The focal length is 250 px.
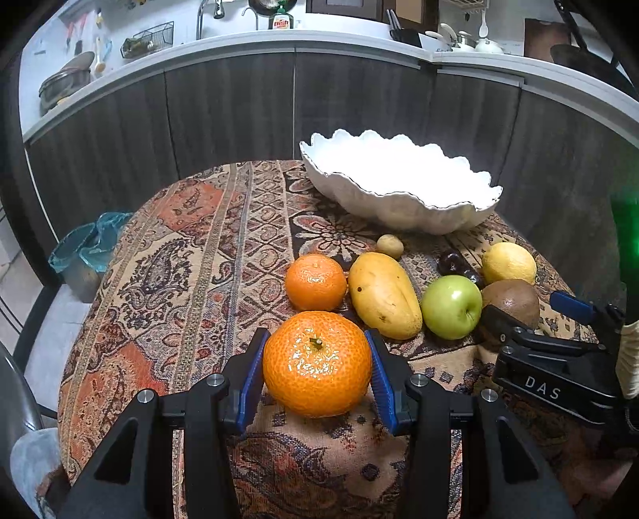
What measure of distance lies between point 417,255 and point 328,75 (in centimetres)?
63.8

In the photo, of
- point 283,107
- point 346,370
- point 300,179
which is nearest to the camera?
point 346,370

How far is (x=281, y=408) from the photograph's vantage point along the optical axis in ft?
0.421

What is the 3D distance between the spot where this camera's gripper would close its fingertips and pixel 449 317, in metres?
0.092

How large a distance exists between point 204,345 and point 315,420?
9.1cm

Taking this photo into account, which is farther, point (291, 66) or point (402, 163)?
point (291, 66)

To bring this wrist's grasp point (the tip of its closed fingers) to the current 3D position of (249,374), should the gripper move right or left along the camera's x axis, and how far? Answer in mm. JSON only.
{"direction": "left", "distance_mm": 24}

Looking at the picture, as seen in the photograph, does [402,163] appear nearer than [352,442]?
No

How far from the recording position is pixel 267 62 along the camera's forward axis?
0.499 meters

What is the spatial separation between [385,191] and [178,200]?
0.308 meters

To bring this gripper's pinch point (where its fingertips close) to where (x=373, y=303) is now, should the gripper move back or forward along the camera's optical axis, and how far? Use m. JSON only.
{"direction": "forward", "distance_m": 0.032}

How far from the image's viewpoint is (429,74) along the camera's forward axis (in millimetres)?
540

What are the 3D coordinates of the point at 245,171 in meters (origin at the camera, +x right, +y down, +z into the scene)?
(-0.124, -0.174, 0.389)

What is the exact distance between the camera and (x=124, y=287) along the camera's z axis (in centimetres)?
18.4

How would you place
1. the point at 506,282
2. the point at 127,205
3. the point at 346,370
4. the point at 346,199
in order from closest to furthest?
the point at 346,370
the point at 506,282
the point at 346,199
the point at 127,205

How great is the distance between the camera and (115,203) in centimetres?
69.4

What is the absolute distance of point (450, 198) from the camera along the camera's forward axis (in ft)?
1.080

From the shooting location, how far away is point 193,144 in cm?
63.4

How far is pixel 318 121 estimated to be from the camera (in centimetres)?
65.3

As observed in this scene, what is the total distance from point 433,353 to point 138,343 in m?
0.224

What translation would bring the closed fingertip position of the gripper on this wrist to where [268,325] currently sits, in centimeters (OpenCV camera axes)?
(-3.5, 0.4, 4.3)

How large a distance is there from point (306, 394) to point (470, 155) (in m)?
0.679

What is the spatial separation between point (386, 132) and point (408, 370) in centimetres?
81.2

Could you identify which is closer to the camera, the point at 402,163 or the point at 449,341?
the point at 449,341

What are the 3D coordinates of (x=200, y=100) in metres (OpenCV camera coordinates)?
(-0.346, -0.511, 0.540)

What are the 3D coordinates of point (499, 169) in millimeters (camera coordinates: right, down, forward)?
(421, -236, 413)

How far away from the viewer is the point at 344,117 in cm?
65.1
